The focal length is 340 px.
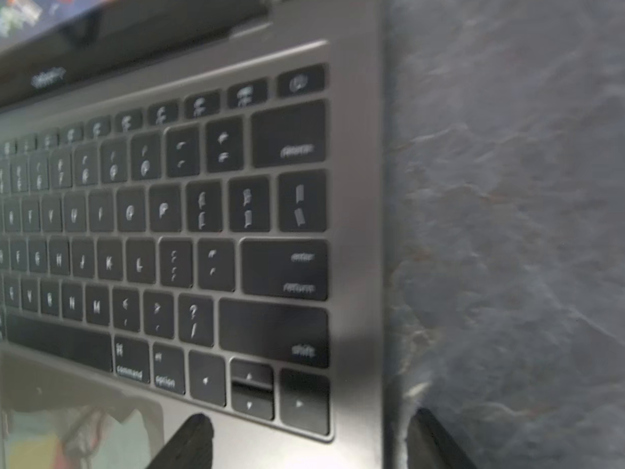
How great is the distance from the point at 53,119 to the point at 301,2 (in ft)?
0.438

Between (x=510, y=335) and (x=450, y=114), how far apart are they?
5.7 centimetres

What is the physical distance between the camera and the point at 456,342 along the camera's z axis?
0.306ft

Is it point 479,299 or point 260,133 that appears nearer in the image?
point 479,299

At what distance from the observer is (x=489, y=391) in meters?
0.090

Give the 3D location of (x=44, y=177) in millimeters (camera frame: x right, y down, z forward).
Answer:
(-132, -26, 167)

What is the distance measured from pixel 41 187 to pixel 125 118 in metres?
0.068

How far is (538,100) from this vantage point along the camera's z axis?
8.4 cm

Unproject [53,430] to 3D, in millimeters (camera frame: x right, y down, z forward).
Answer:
(-138, 97, 175)

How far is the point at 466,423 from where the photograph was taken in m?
0.092

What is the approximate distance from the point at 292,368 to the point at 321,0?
4.20 inches

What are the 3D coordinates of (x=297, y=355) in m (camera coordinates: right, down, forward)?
(-0.005, 0.036, 0.108)

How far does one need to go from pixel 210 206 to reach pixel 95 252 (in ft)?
0.221

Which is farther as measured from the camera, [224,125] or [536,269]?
[224,125]

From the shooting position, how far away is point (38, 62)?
15.0 centimetres

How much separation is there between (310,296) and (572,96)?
8.2 centimetres

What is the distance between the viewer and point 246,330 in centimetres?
11.6

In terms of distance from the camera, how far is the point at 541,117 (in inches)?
3.31

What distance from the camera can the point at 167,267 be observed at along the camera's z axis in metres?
0.131

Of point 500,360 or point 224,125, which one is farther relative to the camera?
point 224,125

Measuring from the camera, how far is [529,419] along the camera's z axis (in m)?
0.086
